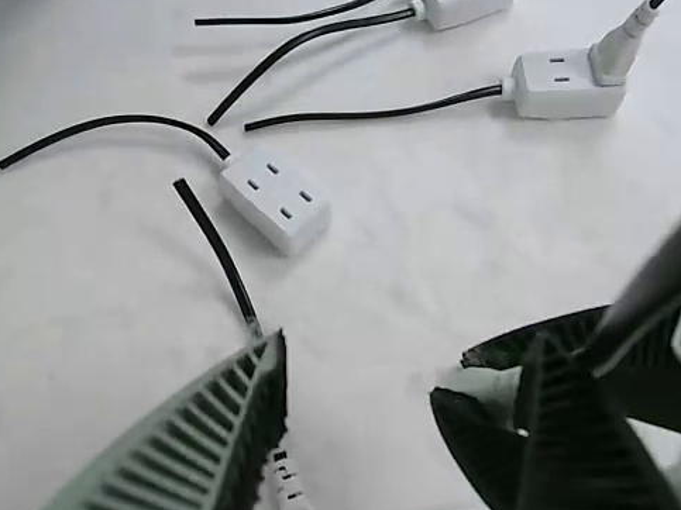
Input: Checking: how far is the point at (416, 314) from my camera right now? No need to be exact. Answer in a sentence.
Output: Seen from the camera, the point at (416, 314) lies at a depth of 274 mm.
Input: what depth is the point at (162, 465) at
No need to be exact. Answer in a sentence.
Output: Measured from the camera, the point at (162, 465) is 91 mm away.
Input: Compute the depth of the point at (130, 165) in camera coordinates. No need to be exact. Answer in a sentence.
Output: The camera sees the point at (130, 165) at a depth of 312 mm.
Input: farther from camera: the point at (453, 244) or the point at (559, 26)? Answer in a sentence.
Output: Looking at the point at (453, 244) and the point at (559, 26), the one further back is the point at (559, 26).
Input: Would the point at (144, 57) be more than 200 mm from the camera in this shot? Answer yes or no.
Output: yes
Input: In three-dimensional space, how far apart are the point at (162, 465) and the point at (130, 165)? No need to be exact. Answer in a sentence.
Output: The straight-line distance between the point at (162, 465) and the point at (130, 165) is 247 mm.
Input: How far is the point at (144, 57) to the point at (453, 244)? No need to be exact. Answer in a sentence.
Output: Measured point to point, the point at (144, 57) and the point at (453, 244) are 196 mm apart.
